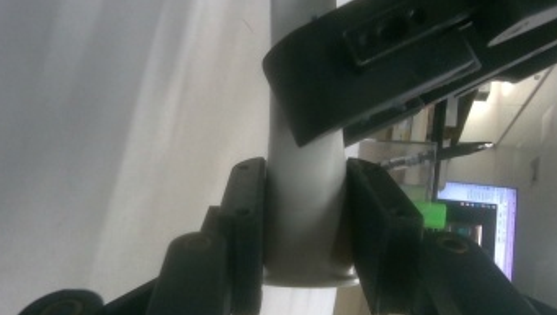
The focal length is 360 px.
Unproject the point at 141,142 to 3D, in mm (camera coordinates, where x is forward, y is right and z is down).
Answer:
(124, -48, -5)

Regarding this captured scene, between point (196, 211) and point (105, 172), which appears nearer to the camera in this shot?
point (105, 172)

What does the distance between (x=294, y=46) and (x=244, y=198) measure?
3.1 centimetres

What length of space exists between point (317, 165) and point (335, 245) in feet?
0.06

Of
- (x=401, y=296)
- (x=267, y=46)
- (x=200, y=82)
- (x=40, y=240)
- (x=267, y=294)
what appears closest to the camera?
(x=401, y=296)

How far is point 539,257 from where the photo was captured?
8.353 ft

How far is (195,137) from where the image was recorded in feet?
0.50

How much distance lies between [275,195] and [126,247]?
0.07 meters

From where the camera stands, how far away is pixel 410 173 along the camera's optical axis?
1.027 ft

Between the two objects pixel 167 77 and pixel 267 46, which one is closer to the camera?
pixel 167 77

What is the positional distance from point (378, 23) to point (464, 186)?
296.4 cm

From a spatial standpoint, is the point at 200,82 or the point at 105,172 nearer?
the point at 105,172

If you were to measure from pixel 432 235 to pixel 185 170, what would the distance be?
0.11 metres

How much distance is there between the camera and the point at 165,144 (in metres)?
0.14

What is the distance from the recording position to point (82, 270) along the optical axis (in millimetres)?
105

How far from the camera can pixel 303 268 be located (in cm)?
7.4

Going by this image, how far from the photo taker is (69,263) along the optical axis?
101mm

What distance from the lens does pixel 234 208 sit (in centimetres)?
6.7

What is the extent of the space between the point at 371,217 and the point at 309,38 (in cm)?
3.6

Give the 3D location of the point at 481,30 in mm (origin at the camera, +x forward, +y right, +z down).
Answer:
(70, 40, -25)

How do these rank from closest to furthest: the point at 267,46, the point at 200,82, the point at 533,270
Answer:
the point at 200,82 → the point at 267,46 → the point at 533,270

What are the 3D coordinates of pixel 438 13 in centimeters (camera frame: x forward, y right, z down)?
(7.0, 3.1, -2.8)

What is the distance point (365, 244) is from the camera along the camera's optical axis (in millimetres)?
70
